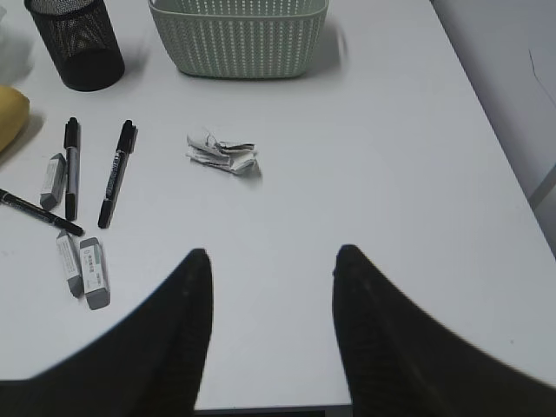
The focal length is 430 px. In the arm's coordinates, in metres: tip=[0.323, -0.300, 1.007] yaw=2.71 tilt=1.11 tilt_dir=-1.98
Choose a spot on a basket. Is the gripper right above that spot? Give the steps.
Basket: pixel (213, 38)
Where the gripper would land: below the image
Error right in the image ≈ -0.065 m
Error up in the image ≈ 0.362 m
Image right, in the arm's axes = (cos(yaw), sin(yaw)) = (cos(2.71), sin(2.71)) = (-0.908, 0.418)
Image up, in the arm's axes = (-sin(yaw), cos(yaw)) = (-0.418, -0.908)
Move = error right * image right + error up * image up = -0.065 * (-0.908, 0.418) + 0.362 * (-0.418, -0.908) = (-0.092, -0.356) m
New position = tip + move = (0.323, -0.300) + (-0.092, -0.356) = (0.231, -0.656) m
Length of the move = sqrt((-0.092)^2 + (-0.356)^2) = 0.368 m
Lined up (within 0.02 m)? 0.368 >= 0.02, so no
